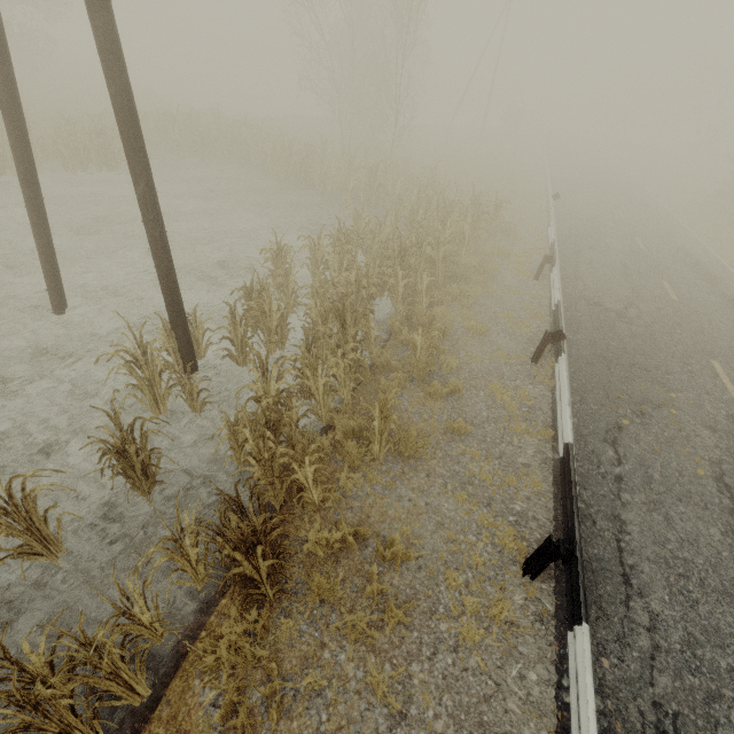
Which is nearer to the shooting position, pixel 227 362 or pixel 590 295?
pixel 227 362

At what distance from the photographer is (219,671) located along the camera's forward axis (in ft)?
11.6

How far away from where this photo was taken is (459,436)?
6551mm

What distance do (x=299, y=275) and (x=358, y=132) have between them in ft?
58.4

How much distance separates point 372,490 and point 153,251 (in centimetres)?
490

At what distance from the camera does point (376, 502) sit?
17.6ft

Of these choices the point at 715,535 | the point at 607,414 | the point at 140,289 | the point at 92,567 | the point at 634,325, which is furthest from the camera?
the point at 634,325

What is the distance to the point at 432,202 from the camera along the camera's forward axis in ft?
43.6

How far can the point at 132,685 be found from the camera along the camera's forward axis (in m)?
3.54

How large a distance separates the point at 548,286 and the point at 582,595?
402 inches

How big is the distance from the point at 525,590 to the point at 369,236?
913cm

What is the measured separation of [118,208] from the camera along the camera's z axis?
1323 cm

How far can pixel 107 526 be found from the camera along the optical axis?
4.93 m

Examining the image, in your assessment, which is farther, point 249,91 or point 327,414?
point 249,91

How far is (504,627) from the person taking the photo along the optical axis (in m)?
4.34

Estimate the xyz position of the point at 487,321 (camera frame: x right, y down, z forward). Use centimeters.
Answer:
(322, -121, 978)

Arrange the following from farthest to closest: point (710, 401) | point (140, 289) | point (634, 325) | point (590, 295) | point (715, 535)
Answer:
point (590, 295)
point (634, 325)
point (140, 289)
point (710, 401)
point (715, 535)

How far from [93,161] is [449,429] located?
59.7ft

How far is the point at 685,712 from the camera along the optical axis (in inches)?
148

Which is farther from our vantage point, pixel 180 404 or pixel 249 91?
pixel 249 91

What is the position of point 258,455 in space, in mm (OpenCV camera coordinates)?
(-1367, 1121, 4629)
